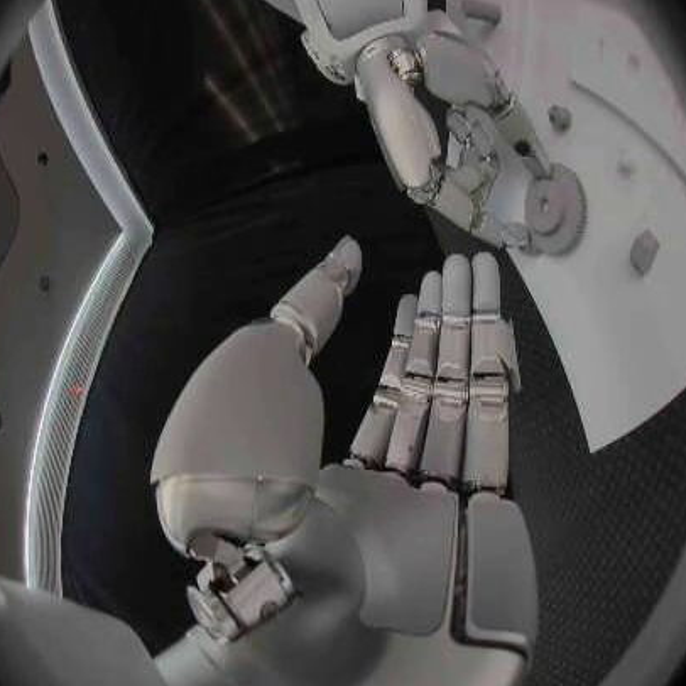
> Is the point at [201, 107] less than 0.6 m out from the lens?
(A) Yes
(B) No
(B)
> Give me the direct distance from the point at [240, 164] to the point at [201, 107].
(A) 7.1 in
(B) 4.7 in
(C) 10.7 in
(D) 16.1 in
(D)
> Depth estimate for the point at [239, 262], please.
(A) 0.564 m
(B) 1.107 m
(B)
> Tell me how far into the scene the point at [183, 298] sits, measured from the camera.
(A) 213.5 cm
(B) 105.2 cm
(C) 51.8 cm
(B)
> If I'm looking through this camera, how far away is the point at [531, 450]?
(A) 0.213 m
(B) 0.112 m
(A)
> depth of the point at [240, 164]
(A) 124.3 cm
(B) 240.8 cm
(A)
